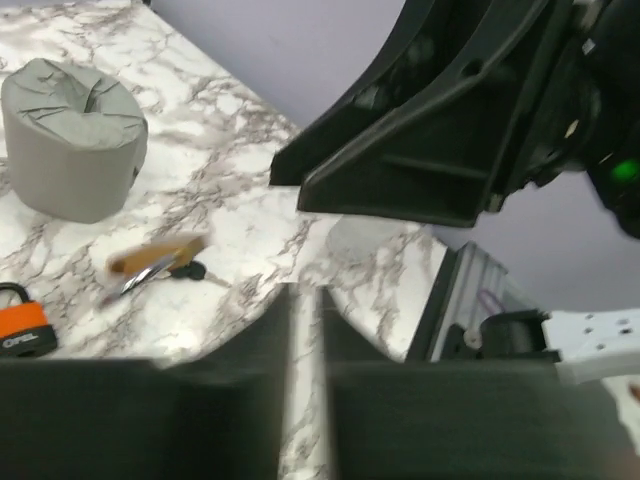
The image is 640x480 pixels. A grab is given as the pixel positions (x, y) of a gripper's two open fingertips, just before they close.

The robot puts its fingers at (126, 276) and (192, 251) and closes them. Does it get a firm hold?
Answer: No

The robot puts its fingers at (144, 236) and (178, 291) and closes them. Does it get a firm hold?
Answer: Yes

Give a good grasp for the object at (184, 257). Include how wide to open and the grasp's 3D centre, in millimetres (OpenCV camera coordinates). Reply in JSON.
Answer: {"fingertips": [[142, 241], [171, 290]], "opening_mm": 63, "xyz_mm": [-169, 21, 397]}

